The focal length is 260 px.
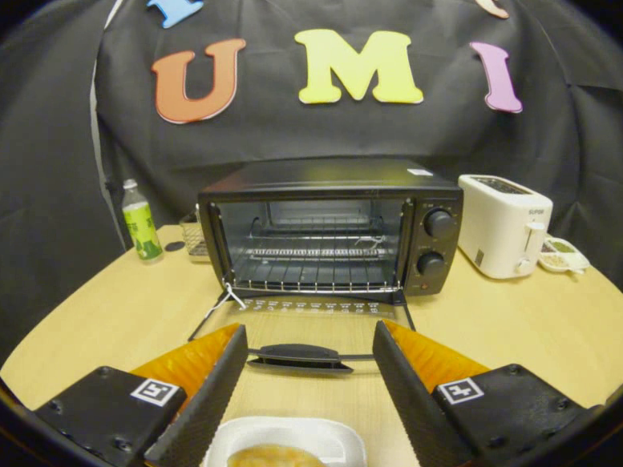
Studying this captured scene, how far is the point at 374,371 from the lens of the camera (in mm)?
244

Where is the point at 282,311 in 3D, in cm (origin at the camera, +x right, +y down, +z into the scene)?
(-4.1, 12.7, 35.7)

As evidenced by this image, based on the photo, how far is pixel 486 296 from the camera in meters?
0.336

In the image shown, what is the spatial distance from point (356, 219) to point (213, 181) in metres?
0.429

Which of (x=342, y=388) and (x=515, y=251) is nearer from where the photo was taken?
(x=342, y=388)

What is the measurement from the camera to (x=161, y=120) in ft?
2.066

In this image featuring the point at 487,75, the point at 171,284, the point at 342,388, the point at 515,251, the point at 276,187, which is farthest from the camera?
the point at 487,75

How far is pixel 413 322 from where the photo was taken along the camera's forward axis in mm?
300

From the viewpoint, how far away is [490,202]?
1.160 ft

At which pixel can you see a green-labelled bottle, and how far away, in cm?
(141, 223), 45.9 cm

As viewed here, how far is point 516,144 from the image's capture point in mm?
612

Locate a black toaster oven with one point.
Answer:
[330,227]

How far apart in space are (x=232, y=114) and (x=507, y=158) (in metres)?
0.858

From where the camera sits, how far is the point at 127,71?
542 millimetres

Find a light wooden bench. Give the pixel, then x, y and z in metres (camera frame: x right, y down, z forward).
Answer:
(513, 327), at (0.281, 0.150, 0.260)

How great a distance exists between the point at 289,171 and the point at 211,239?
6.66 inches

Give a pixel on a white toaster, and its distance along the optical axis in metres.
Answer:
(503, 225), 0.329 metres

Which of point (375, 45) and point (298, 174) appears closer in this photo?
point (298, 174)

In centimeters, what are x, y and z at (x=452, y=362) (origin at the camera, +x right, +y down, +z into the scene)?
(6.1, 6.4, 8.7)

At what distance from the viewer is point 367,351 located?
27.5 centimetres

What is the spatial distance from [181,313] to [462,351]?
15.58 inches
